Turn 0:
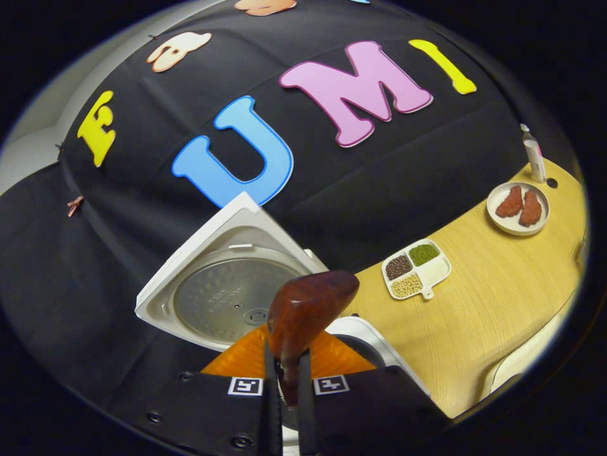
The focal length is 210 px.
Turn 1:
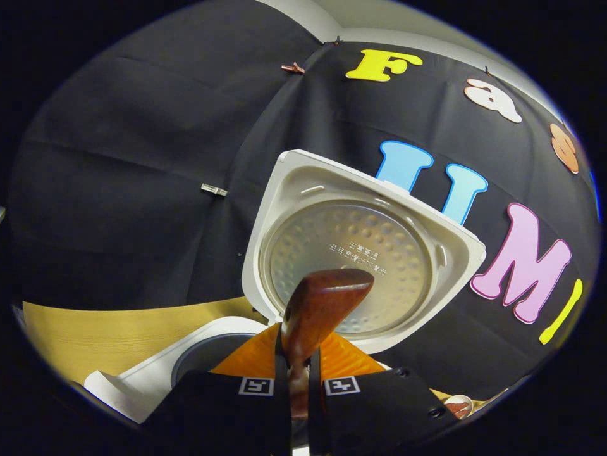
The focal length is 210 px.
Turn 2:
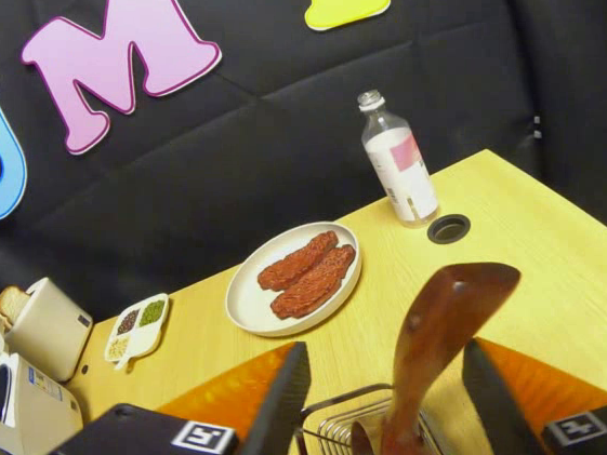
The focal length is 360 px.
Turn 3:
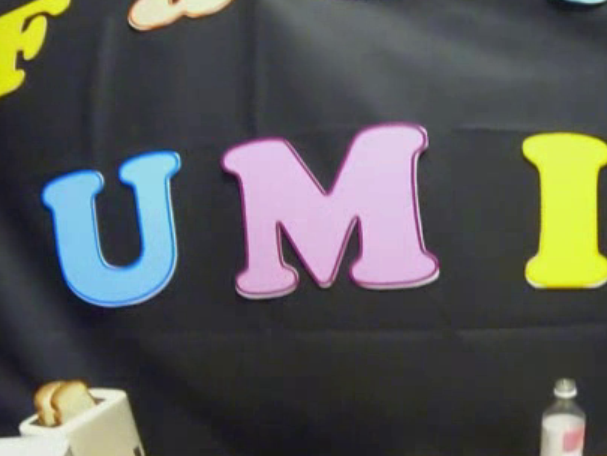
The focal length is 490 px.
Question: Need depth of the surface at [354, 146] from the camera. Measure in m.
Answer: Close to 0.829m.

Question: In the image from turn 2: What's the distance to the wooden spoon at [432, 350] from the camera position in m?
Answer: About 0.093m.

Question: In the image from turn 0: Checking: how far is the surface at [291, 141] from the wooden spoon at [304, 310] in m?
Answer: It comes to 0.494m.

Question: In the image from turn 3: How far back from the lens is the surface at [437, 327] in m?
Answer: Estimated at 0.798m.

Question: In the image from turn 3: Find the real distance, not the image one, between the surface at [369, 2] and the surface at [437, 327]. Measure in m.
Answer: approx 0.725m

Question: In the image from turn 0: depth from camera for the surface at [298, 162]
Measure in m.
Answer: Looks like 0.502m.

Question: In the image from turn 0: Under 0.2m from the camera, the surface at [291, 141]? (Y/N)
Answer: N

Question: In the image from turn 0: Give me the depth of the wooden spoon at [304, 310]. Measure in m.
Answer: That's 0.073m.

